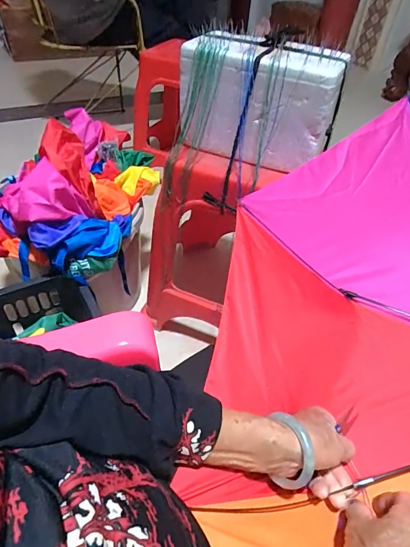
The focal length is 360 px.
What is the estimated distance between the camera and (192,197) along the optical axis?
2.428 ft

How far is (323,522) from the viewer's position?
37.2 centimetres

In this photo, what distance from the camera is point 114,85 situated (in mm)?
1768

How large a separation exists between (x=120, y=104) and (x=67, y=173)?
139.7 centimetres

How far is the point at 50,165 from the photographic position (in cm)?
65.7

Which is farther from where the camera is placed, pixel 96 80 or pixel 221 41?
pixel 96 80

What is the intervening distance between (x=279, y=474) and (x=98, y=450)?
179mm

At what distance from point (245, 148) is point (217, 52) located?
164 millimetres

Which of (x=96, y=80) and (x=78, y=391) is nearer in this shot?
(x=78, y=391)

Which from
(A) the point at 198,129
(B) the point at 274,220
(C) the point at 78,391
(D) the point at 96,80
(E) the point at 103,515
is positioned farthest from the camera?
(D) the point at 96,80

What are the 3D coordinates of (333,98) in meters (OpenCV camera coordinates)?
(0.209, -0.284, 0.592)

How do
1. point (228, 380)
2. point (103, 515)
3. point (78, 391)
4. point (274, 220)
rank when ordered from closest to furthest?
point (103, 515), point (78, 391), point (228, 380), point (274, 220)

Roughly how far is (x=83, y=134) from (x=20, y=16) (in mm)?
2070

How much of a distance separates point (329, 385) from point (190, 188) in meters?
0.450

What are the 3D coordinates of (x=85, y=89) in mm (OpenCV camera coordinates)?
(-604, -928, 1834)

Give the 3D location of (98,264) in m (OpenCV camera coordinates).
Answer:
(-0.208, -0.017, 0.712)

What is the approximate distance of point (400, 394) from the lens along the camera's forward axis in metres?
0.459

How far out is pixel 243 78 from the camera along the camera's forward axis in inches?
24.12

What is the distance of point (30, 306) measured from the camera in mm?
733

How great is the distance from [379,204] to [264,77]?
28.1 cm

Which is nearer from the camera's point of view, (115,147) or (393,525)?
(393,525)

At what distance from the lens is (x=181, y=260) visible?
1174mm

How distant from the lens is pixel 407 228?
0.579 m
